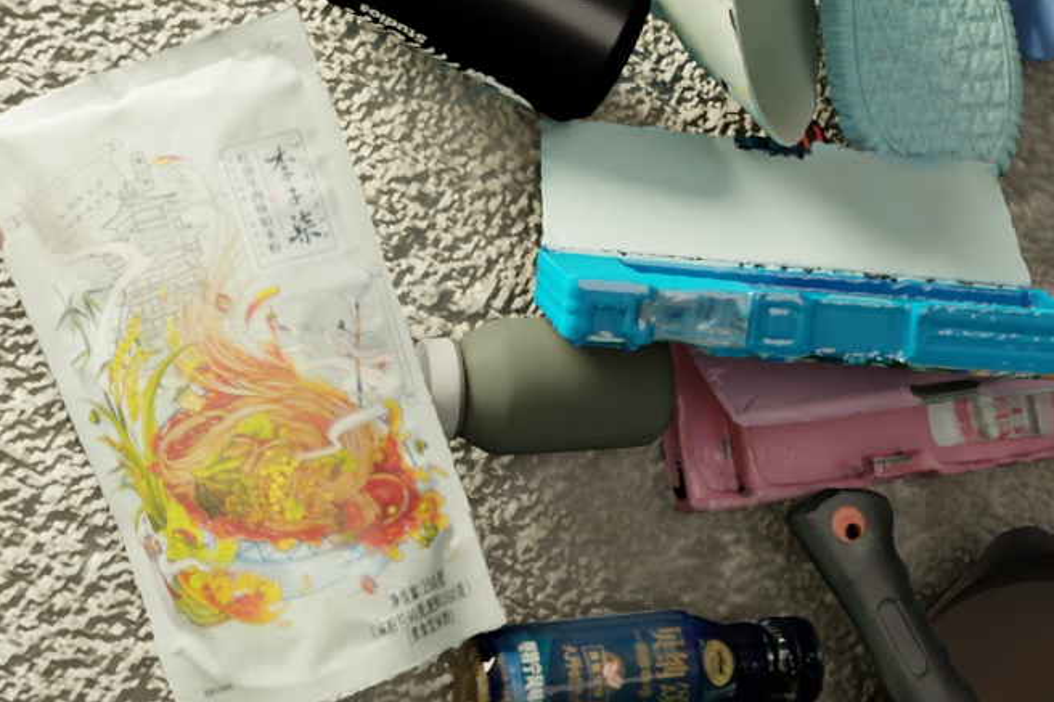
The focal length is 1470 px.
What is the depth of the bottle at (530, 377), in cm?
64.9
